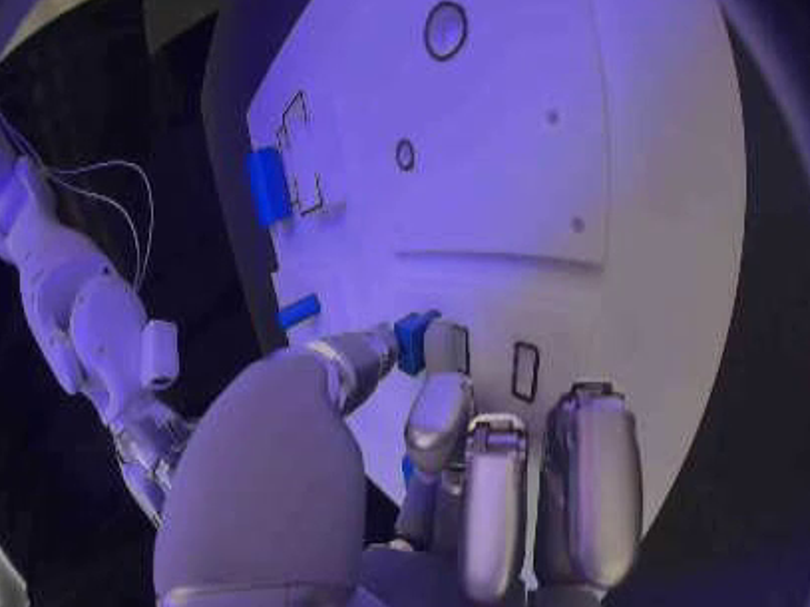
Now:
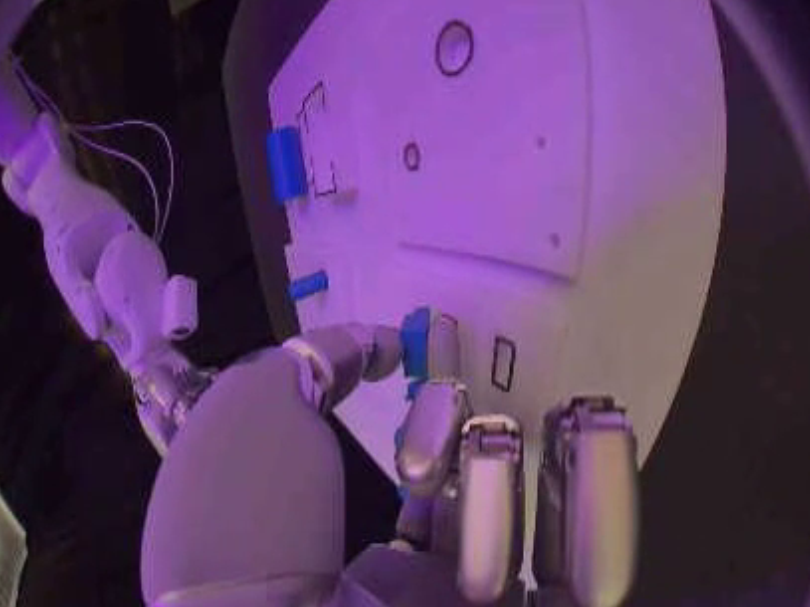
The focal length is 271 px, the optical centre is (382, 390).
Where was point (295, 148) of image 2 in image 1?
[277, 167]
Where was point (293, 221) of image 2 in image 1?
[278, 246]
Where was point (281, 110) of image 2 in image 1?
[261, 130]
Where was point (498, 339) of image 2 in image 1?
[517, 345]
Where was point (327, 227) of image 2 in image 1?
[314, 247]
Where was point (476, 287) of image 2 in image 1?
[487, 290]
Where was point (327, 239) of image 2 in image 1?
[315, 260]
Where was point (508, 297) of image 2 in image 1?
[525, 296]
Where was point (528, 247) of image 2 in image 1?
[545, 237]
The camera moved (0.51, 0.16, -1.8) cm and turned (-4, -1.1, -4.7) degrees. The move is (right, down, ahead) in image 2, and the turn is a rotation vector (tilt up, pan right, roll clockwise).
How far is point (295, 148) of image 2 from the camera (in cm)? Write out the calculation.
Same point in image 1: (277, 167)
Lens distortion: too large to triangulate
Depth by eye ≈ 21.0 cm
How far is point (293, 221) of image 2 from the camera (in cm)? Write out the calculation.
Same point in image 1: (278, 246)
Lens distortion: too large to triangulate
Depth by eye ≈ 28.6 cm
